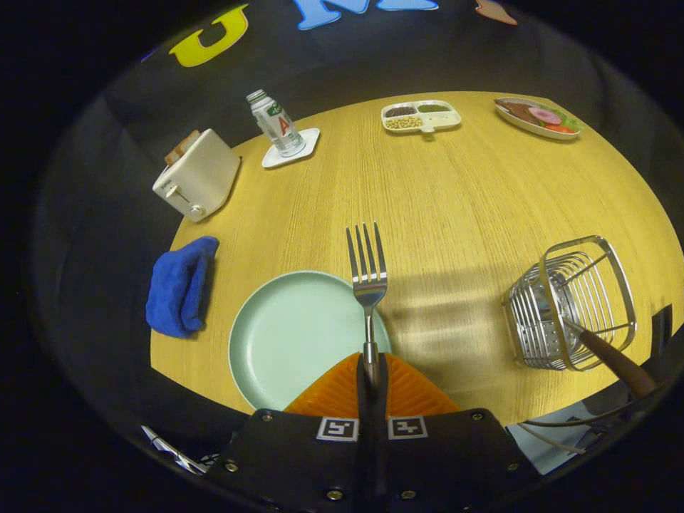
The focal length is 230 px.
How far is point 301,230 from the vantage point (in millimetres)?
381

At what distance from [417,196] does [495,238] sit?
0.450 ft

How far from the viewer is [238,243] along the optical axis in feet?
1.424

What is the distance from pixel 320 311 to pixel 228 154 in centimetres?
62.5

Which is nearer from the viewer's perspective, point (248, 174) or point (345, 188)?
point (345, 188)

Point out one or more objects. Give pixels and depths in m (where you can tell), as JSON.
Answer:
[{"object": "wire holder", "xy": [571, 303]}, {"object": "metal fork", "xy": [370, 293], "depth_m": 0.162}, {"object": "empty pale-green plate", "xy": [283, 342], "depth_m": 0.277}, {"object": "brown-handled spoon", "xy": [608, 356]}]

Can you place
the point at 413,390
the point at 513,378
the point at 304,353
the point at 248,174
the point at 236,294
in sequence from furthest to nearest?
1. the point at 248,174
2. the point at 236,294
3. the point at 304,353
4. the point at 513,378
5. the point at 413,390

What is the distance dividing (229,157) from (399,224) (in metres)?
0.587

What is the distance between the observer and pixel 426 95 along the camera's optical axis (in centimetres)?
55.9

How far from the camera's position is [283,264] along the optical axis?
0.357 m

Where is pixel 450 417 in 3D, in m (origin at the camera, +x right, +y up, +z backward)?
(0.036, -0.066, -0.057)

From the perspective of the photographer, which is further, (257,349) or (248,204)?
(248,204)

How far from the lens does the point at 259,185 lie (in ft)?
1.721

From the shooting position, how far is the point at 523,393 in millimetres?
139

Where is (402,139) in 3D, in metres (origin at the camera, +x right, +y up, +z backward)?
(0.120, 0.291, -0.431)

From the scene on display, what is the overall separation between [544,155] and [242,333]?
24.41 inches

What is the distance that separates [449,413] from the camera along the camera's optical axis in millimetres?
60

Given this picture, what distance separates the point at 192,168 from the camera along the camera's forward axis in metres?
0.424
